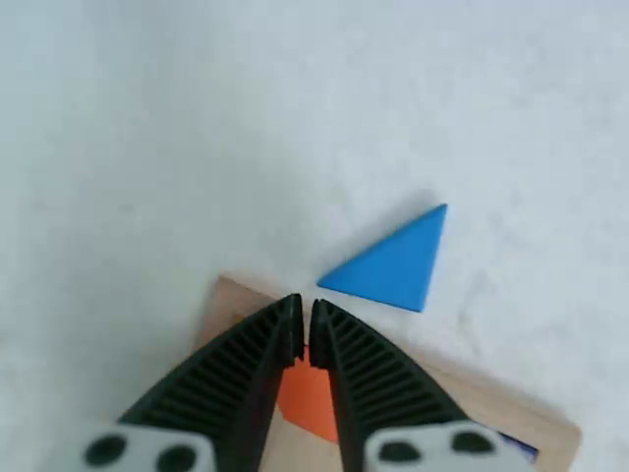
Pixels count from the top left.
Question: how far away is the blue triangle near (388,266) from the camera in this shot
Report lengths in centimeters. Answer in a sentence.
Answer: From the lens, the blue triangle near (388,266) is about 14.3 cm away.

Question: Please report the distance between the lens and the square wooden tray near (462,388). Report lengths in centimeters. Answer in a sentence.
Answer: The camera is separated from the square wooden tray near (462,388) by 14.4 cm.

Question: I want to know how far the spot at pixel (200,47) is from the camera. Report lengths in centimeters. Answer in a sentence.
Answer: The camera is separated from the spot at pixel (200,47) by 14.4 cm.

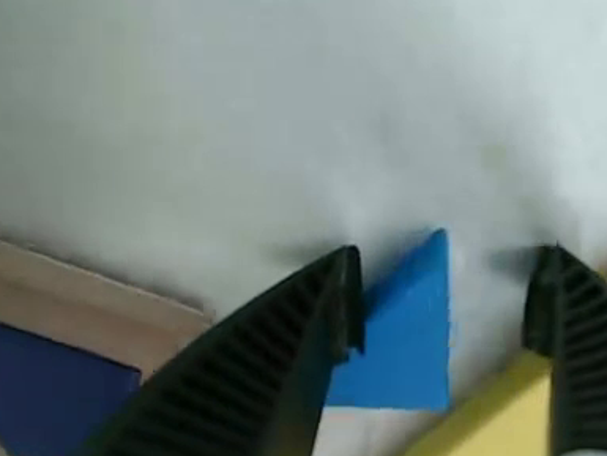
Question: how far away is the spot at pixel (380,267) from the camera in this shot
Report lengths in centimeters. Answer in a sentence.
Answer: From the lens, the spot at pixel (380,267) is about 13.0 cm away.

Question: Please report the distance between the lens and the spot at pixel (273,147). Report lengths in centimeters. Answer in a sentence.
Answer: The camera is separated from the spot at pixel (273,147) by 12.1 cm.

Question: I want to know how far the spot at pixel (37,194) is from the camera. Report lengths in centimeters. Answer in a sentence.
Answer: The camera is separated from the spot at pixel (37,194) by 13.2 cm.

